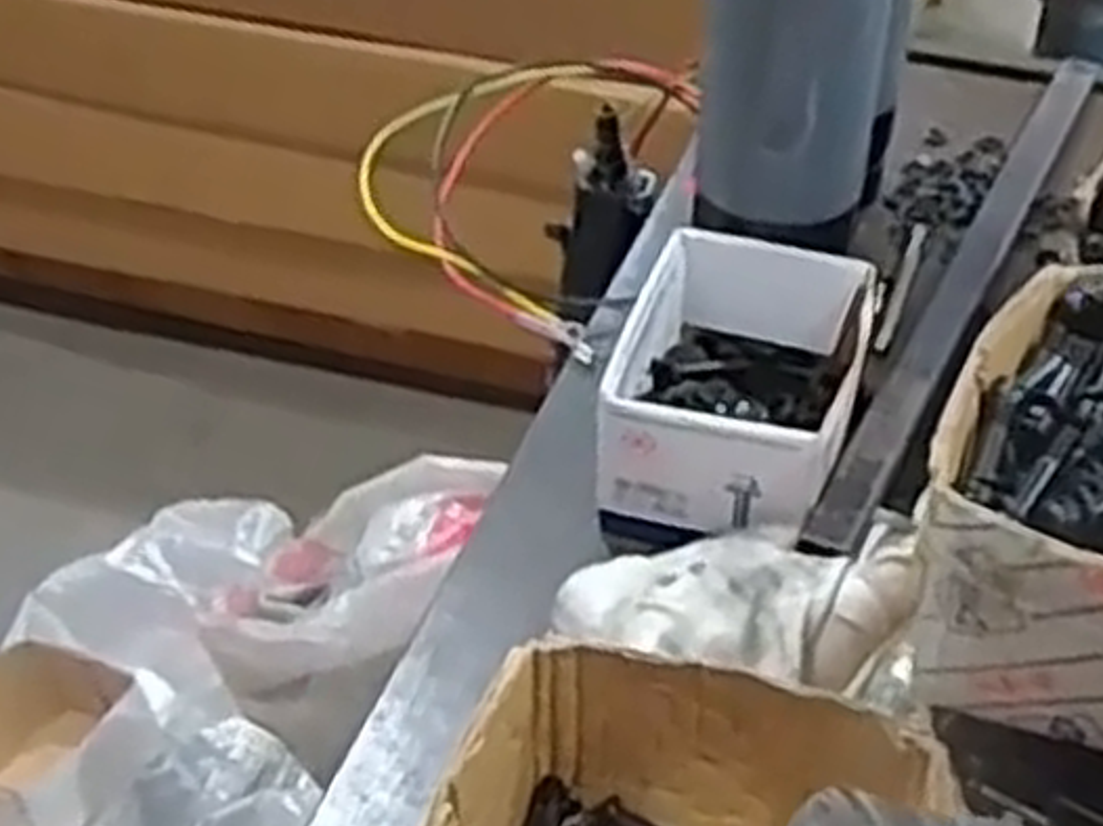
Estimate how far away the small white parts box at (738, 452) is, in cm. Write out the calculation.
Edge pixels: (718, 232), (718, 535)
Actual size ≈ 12.2 cm
Size in pixels = 535 - 232 = 303 px
Focal length ≈ 1590 px
Depth = focal length · actual size / size in pixels = 1590 · 12.2 / 303 = 64.0 cm
